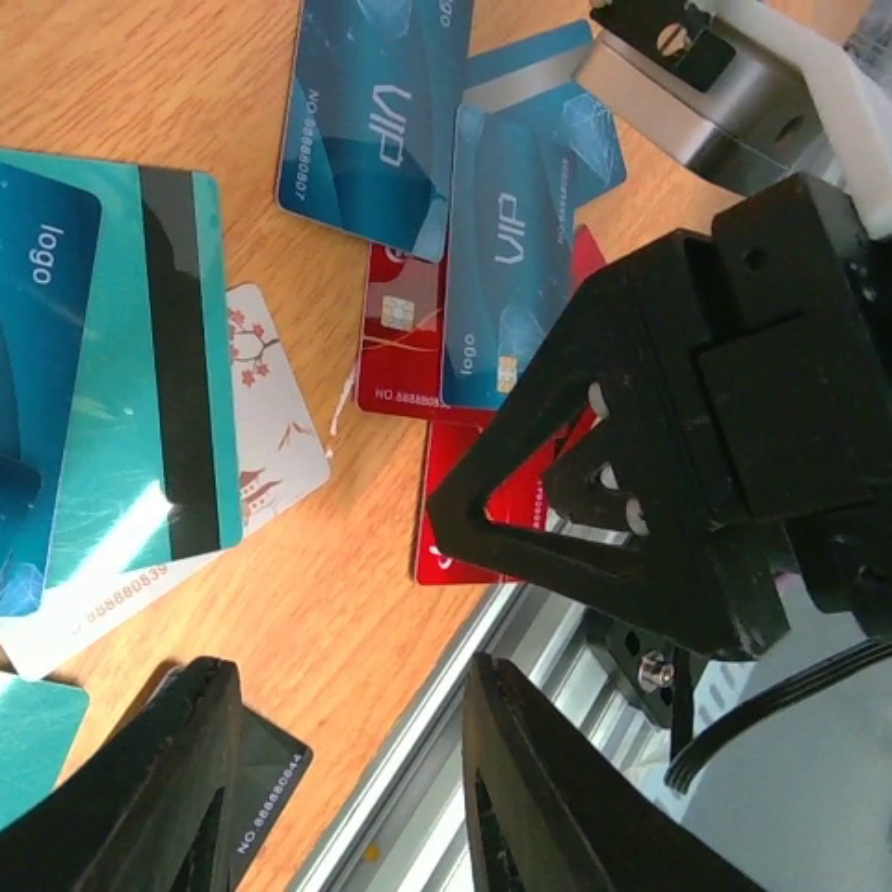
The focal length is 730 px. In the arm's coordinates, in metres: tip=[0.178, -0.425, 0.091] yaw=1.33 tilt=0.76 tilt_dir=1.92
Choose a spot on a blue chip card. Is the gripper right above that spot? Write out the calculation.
Blue chip card: pixel (380, 64)
Where the gripper would land: (131, 579)
Gap right in the image ≈ 0.066 m
Gap up in the image ≈ 0.126 m
Image right, in the arm's axes = (cos(yaw), sin(yaw)) = (cos(1.33), sin(1.33)) = (0.238, 0.971)
Image up, in the arm's axes = (-sin(yaw), cos(yaw)) = (-0.971, 0.238)
Move = gap right * image right + gap up * image up = 0.066 * (0.238, 0.971) + 0.126 * (-0.971, 0.238) = (-0.107, 0.094) m
New position = tip + move = (0.178, -0.425) + (-0.107, 0.094) = (0.071, -0.331) m
Length of the move = sqrt((-0.107)^2 + 0.094^2) = 0.142 m
Lined up (within 0.02 m)? 0.142 >= 0.02, so no
